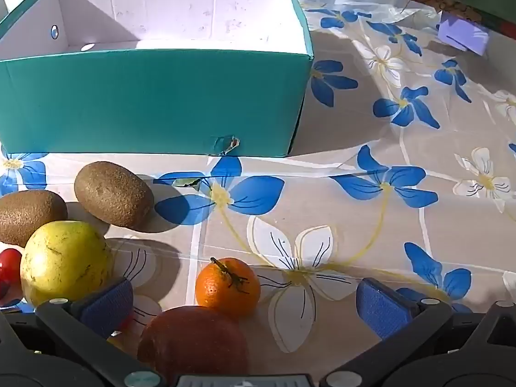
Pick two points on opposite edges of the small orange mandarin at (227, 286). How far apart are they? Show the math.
Actual span ≈ 4.1 cm
Edges: (198, 274), (259, 299)
Span in the image = sqrt((259 - 198)^2 + (299 - 274)^2) = 66 px
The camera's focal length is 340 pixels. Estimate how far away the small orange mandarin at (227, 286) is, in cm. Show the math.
Depth = focal length * actual span / span in the image = 340 * 4.1 / 66 = 21.1 cm
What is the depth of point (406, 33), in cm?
51.2
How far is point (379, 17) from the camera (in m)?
0.529
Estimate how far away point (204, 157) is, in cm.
30.1
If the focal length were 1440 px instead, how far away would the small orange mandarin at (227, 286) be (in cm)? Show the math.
Depth = focal length * actual span / span in the image = 1440 * 4.1 / 66 = 89.5 cm
